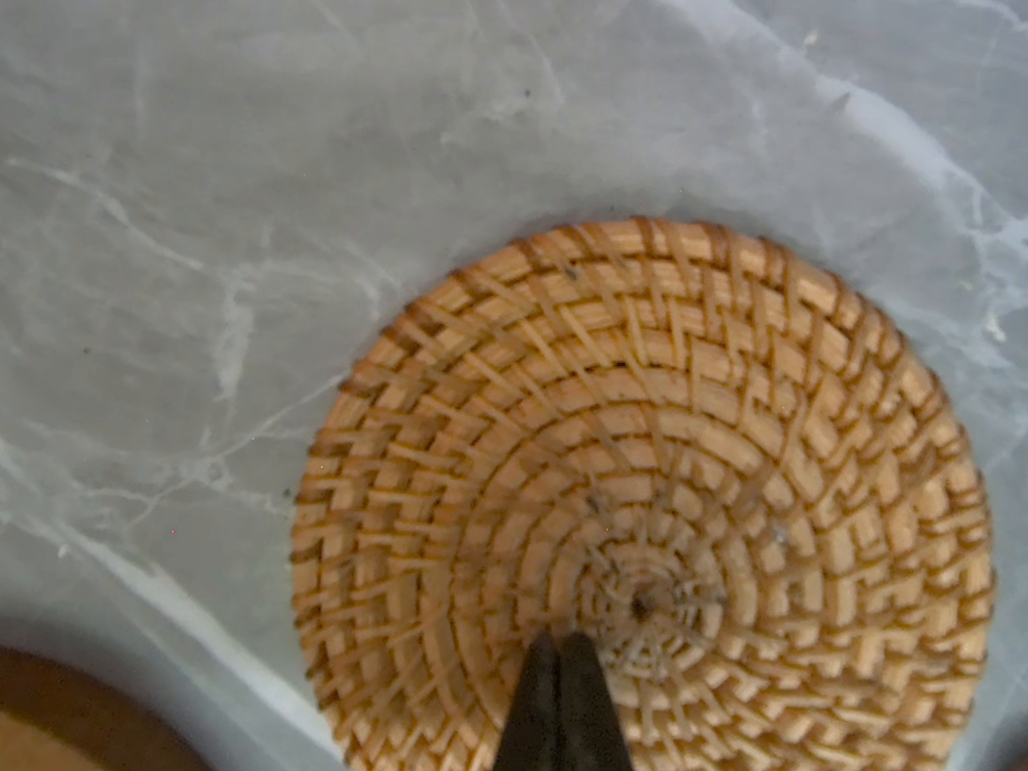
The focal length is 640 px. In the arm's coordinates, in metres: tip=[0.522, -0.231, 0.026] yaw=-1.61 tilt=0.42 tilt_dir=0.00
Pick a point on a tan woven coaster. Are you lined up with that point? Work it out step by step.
Tan woven coaster: at (644, 501)
Spot straight below the gripper: (556, 647)
Gap right in the picture ≈ 0.013 m
Gap up in the picture ≈ 0.024 m
Picture right, in the arm's axes = (cos(yaw), sin(yaw)) = (cos(-1.61), sin(-1.61)) = (-0.039, -0.999)
Picture up, in the arm's axes = (-sin(yaw), cos(yaw)) = (0.999, -0.039)
Move = gap right × picture right + gap up × picture up = 0.013 × (-0.039, -0.999) + 0.024 × (0.999, -0.039) = (0.023, -0.014) m
New position = tip + move = (0.522, -0.231) + (0.023, -0.014) = (0.545, -0.245) m
Distance to move = √(0.023² + (-0.014)²) = 0.027 m
Lined up (within 0.02 m)? 0.027 ≥ 0.02, so no
